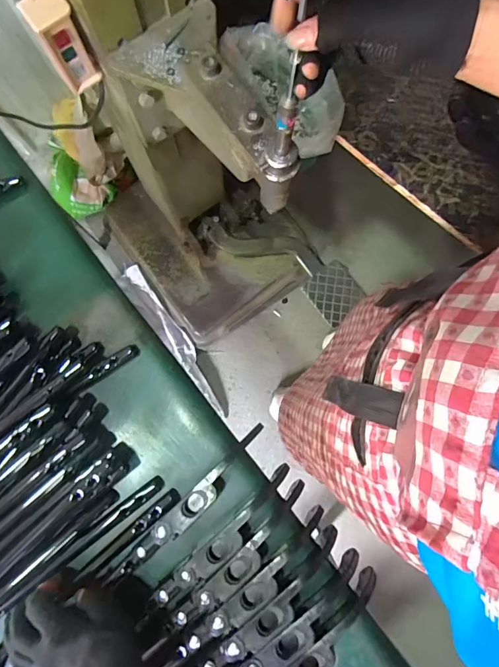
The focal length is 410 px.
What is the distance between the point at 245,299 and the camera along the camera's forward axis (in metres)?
1.211

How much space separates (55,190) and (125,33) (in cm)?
85.7

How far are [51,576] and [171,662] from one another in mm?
149

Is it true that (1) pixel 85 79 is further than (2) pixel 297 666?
Yes

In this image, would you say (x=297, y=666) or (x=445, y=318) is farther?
(x=297, y=666)

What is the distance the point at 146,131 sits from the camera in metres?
0.610

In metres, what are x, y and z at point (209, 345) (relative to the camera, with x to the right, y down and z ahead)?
(-0.121, 0.033, 1.236)

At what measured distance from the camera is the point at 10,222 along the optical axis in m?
0.503

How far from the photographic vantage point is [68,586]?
44.6 cm

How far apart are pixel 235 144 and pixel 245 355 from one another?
0.857 meters

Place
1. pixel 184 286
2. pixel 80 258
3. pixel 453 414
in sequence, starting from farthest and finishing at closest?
pixel 184 286 > pixel 80 258 > pixel 453 414

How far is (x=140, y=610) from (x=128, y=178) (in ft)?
3.672

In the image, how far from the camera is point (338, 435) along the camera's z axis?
0.460 meters

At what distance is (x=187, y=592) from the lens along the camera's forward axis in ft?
1.417

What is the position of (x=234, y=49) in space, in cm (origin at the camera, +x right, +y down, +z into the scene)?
(-1.9, -35.7, 49.4)

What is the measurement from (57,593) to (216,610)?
16.7 cm

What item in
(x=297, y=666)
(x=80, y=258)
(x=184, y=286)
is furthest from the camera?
(x=184, y=286)

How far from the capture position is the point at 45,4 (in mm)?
429

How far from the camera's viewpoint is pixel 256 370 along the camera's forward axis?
4.130 ft

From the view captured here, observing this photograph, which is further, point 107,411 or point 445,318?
point 107,411

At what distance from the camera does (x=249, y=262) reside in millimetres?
1152

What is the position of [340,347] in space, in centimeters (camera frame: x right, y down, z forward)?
(17.9, 2.5, 81.4)

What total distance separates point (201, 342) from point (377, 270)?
0.596 meters
